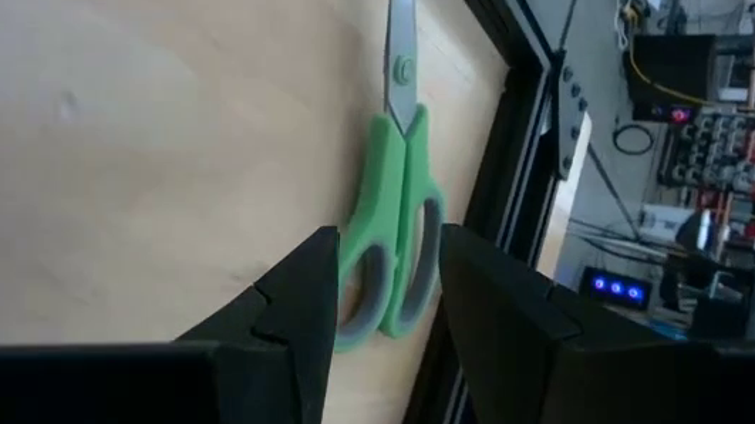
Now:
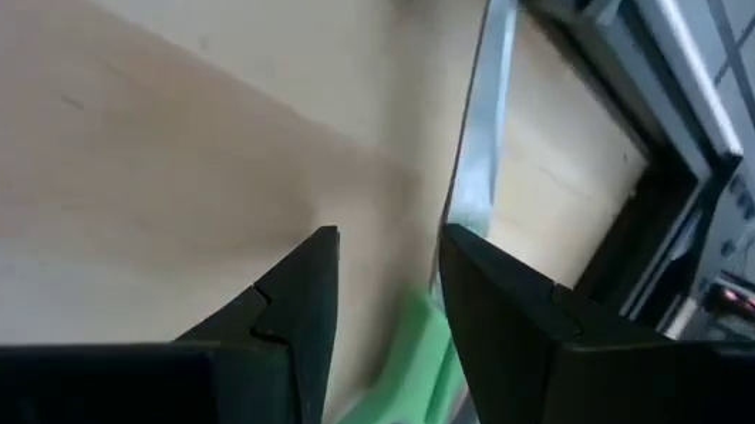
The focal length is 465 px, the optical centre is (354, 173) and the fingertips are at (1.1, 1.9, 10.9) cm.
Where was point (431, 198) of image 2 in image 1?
[372, 53]
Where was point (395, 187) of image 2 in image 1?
[348, 36]
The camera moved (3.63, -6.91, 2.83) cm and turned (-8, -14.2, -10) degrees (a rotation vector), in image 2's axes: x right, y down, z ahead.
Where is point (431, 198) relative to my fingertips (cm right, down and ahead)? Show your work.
Same point in image 1: (372, 53)
Lens distortion: small
With the camera's turn undone = (372, 53) rotated by (8, 14.2, 10) degrees = (524, -11)
Shift in y = -11 − 198 = -209 px
Pixels from centre = -11 − 173 = -184 px
Depth = (focal length × move down − pixels from centre × move ahead) ÷ shift = (465 × (-6.91) − (-184) × 2.83) ÷ (-209) = (-3213.15 − (-520.72)) ÷ (-209) = -2692.43 ÷ (-209) = 12.9 cm
Right of the camera = (x − centre x) × depth ÷ focal length = (431 − 354) × 12.9 ÷ 465 = 2.1 cm
Down from the camera = (y − centre y) × depth ÷ focal length = (198 − 173) × 12.9 ÷ 465 = 0.7 cm
Offset = (right, down, depth) − fingertips = (2.1, 0.7, 12.9) − (1.1, 1.9, 10.9) = (1.0, -1.2, 2.0) cm
Between the fingers? no
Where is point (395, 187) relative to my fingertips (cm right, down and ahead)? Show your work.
Same point in image 1: (348, 36)
Lens distortion: small
With the camera's turn undone = (348, 36) rotated by (8, 14.2, 10) degrees = (500, -33)
Shift in y = -33 − 187 = -220 px
Pixels from centre = -33 − 173 = -206 px
Depth = (focal length × move down − pixels from centre × move ahead) ÷ shift = (465 × (-6.91) − (-206) × 2.83) ÷ (-220) = (-3213.15 − (-582.98)) ÷ (-220) = -2630.17 ÷ (-220) = 12.0 cm
Right of the camera = (x − centre x) × depth ÷ focal length = (395 − 354) × 12.0 ÷ 465 = 1.1 cm
Down from the camera = (y − centre y) × depth ÷ focal length = (187 − 173) × 12.0 ÷ 465 = 0.4 cm
Offset = (right, down, depth) − fingertips = (1.1, 0.4, 12.0) − (1.1, 1.9, 10.9) = (0.0, -1.5, 1.1) cm
Between the fingers? no
